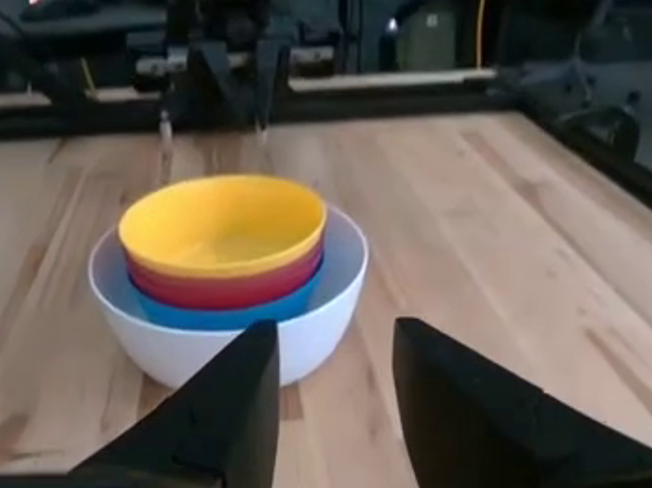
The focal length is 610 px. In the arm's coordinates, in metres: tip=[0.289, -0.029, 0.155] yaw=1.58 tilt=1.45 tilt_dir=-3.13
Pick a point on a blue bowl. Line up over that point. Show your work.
Blue bowl: at (215, 319)
Spot straight below the gripper: below the picture
Gap right in the picture ~ -0.050 m
Gap up in the picture ~ 0.168 m
Picture right, in the arm's axes = (cos(yaw), sin(yaw)) = (cos(1.58), sin(1.58)) = (-0.009, 1.000)
Picture up, in the arm's axes = (-sin(yaw), cos(yaw)) = (-1.000, -0.009)
Move = gap right * picture right + gap up * picture up = -0.050 * (-0.009, 1.000) + 0.168 * (-1.000, -0.009) = (-0.168, -0.052) m
Target = tip + move = (0.289, -0.029) + (-0.168, -0.052) = (0.121, -0.081) m
Length of the move = sqrt((-0.168)**2 + (-0.052)**2) = 0.176 m
Lined up before moving (within 0.02 m)? 0.176 >= 0.02, so no
